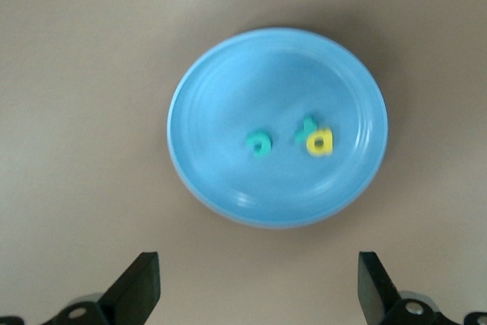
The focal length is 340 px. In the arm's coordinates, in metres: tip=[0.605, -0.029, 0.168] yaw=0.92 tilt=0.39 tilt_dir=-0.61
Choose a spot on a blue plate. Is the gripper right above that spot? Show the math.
Blue plate: at (210, 83)
Where the gripper would land: (266, 113)
Error right in the image ≈ -0.047 m
Error up in the image ≈ 0.032 m
Image right, in the arm's axes = (cos(yaw), sin(yaw)) = (cos(0.92), sin(0.92)) = (0.606, 0.796)
Image up, in the arm's axes = (-sin(yaw), cos(yaw)) = (-0.796, 0.606)
Move = error right · image right + error up · image up = -0.047 · (0.606, 0.796) + 0.032 · (-0.796, 0.606) = (-0.054, -0.018) m
Target = tip + move = (0.605, -0.029) + (-0.054, -0.018) = (0.551, -0.047) m
Length of the move = √((-0.054)² + (-0.018)²) = 0.057 m
Lined up (within 0.02 m)? 0.057 ≥ 0.02, so no
